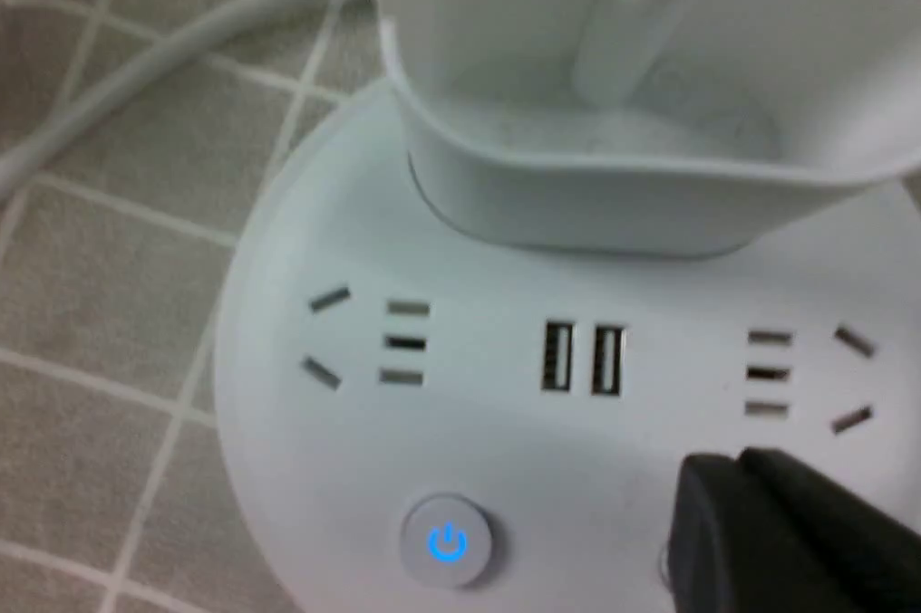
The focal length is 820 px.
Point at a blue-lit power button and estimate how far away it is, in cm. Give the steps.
Location: (445, 543)
Edge pixels: (401, 541), (491, 541)
Size in pixels = 491 - 401 = 90 px
Actual size: about 1.5 cm
Depth = focal length * actual size / size in pixels = 820 * 1.5 / 90 = 13.7 cm
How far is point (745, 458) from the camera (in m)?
0.104
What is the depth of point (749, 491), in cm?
9.8
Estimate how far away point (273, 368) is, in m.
0.147
